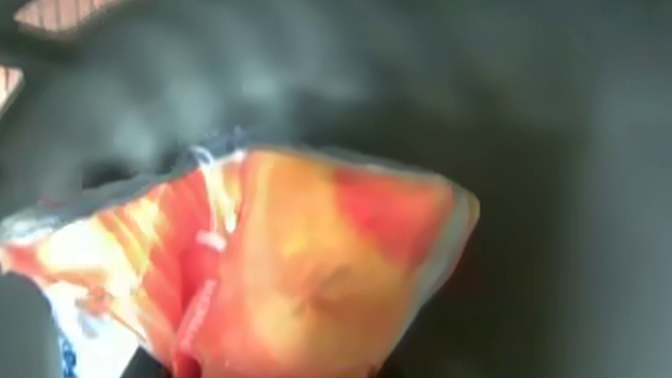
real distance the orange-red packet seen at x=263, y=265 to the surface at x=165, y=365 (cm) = 2
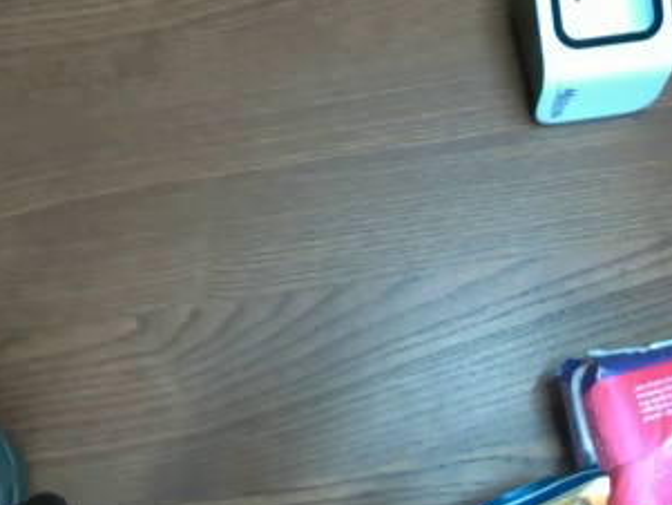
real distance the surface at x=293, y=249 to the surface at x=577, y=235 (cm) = 20
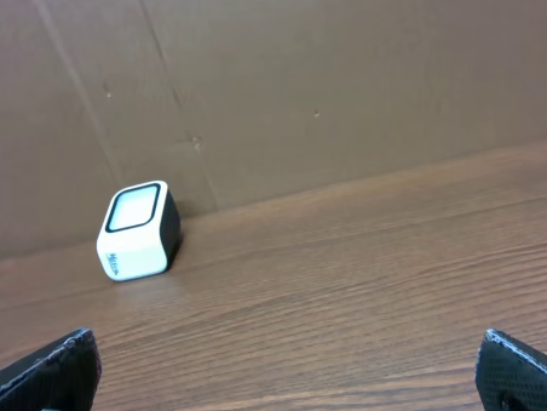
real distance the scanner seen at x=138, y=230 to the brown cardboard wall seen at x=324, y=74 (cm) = 34
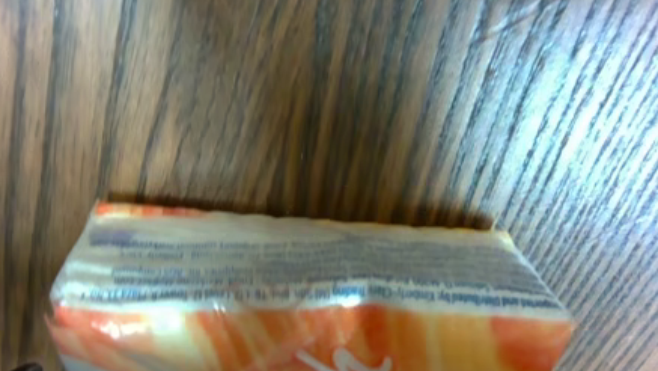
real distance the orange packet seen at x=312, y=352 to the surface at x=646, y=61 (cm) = 7
